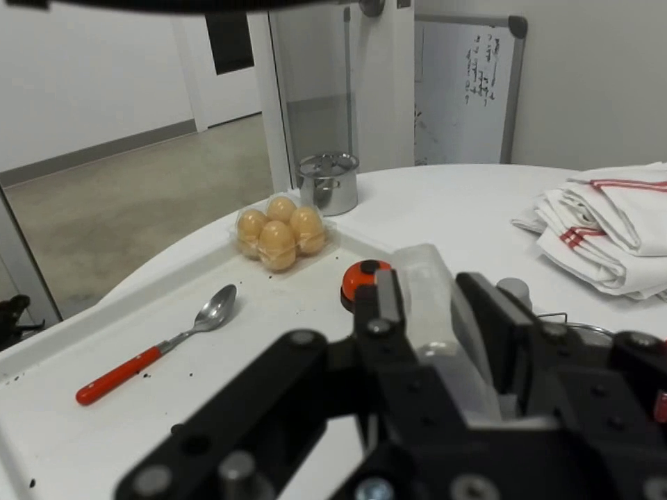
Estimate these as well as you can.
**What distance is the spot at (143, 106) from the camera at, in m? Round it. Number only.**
3.7

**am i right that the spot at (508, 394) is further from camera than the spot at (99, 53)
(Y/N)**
N

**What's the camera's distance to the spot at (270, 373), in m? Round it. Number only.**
0.1

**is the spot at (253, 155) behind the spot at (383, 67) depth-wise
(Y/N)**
Y

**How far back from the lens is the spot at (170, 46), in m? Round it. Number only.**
3.7

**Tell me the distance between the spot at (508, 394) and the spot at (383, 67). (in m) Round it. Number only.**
1.0

